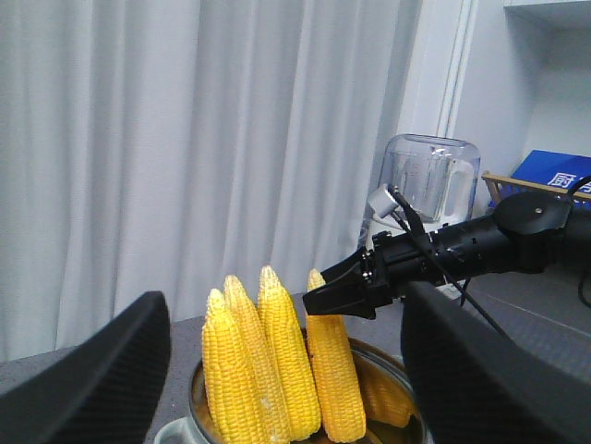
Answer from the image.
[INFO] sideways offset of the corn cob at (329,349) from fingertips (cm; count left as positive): -5.5
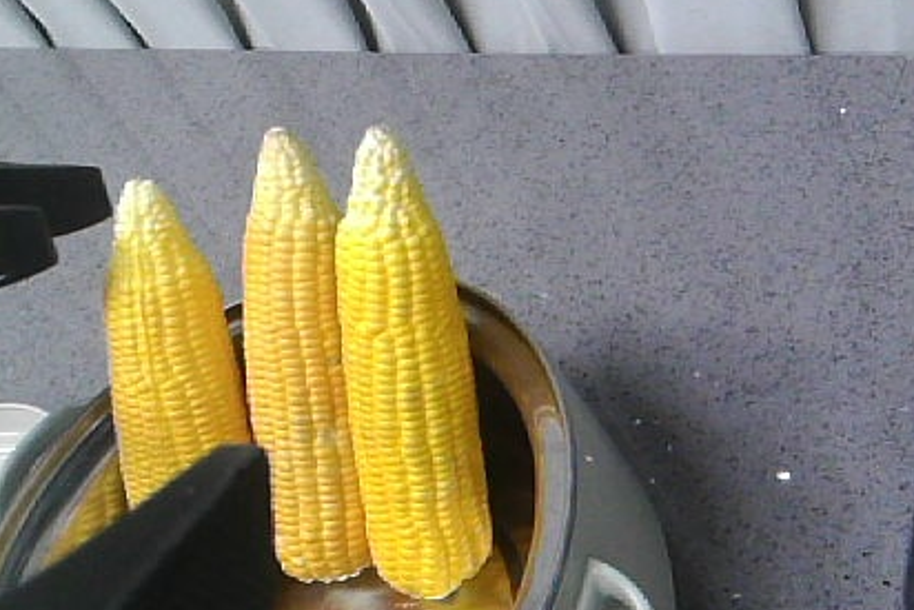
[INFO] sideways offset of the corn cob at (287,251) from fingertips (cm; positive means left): 11.1
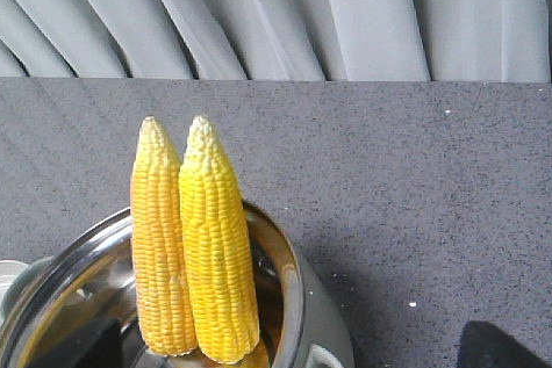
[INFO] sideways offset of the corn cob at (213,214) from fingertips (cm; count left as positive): 5.0
